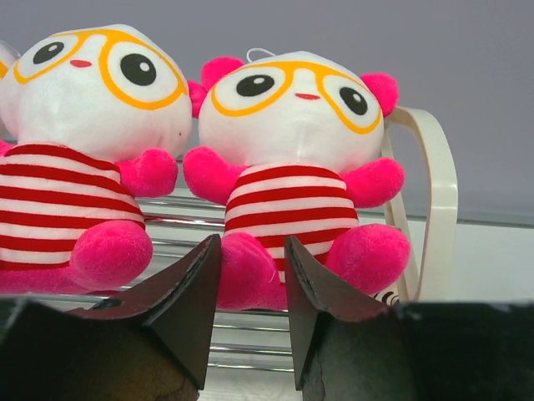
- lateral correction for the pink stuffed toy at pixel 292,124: right
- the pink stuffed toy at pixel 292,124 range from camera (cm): 18
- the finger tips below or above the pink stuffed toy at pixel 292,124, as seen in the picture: below
